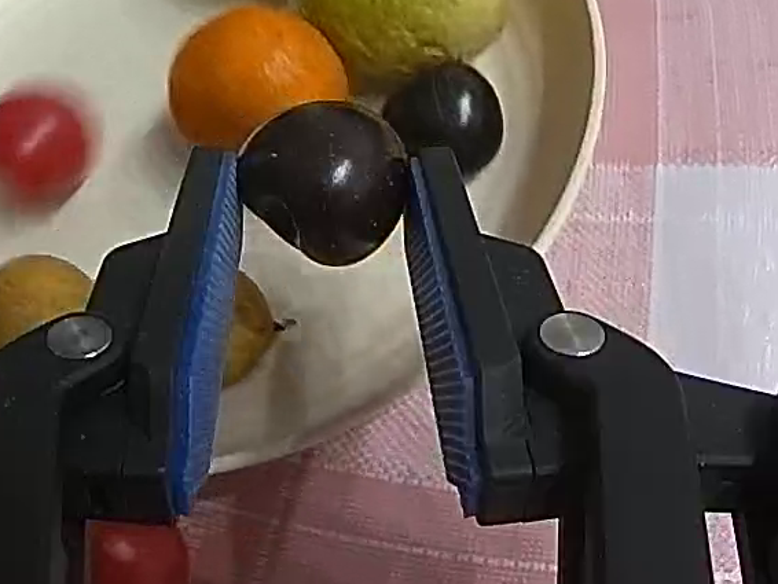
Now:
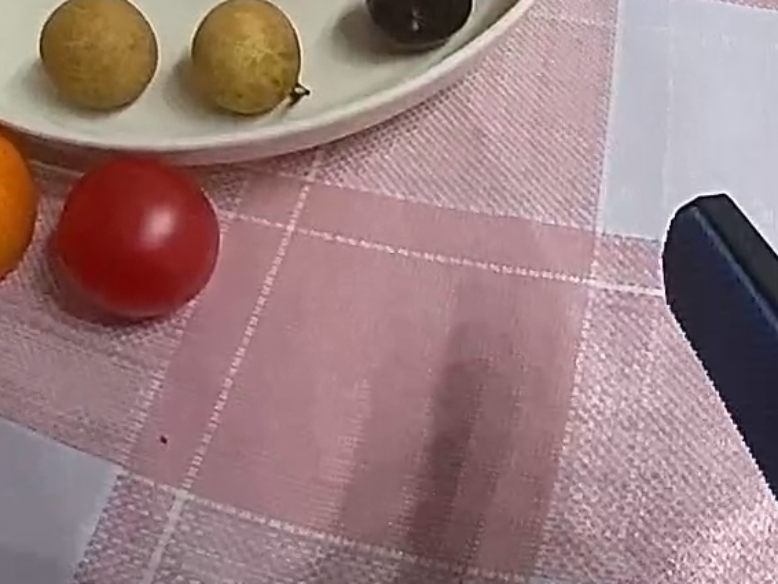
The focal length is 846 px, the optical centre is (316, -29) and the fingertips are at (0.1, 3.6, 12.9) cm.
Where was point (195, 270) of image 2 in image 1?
out of view
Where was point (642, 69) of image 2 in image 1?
[686, 279]
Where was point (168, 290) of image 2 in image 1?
out of view
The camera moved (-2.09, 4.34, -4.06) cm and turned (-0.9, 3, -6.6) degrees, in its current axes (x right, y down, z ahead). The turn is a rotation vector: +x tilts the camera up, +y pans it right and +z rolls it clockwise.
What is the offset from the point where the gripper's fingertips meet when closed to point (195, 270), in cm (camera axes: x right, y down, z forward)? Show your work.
In image 1: out of view, so can't triangulate
Estimated depth ~ 14.8 cm
Right of the camera ~ -2.2 cm
Down from the camera ~ 5.5 cm
From the fingertips = (right, down, depth) - fingertips = (-2.2, 5.5, 14.8) - (0.1, 3.6, 12.9) = (-2.3, 1.9, 1.9) cm
Between the fingers? no
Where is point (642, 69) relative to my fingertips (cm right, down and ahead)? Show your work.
In image 1: (686, 279)
Lens distortion: too large to triangulate
Estimated depth ~ 19.4 cm
Right of the camera ~ 7.9 cm
Down from the camera ~ 2.4 cm
From the fingertips = (right, down, depth) - fingertips = (7.9, 2.4, 19.4) - (0.1, 3.6, 12.9) = (7.8, -1.2, 6.5) cm
Between the fingers? no
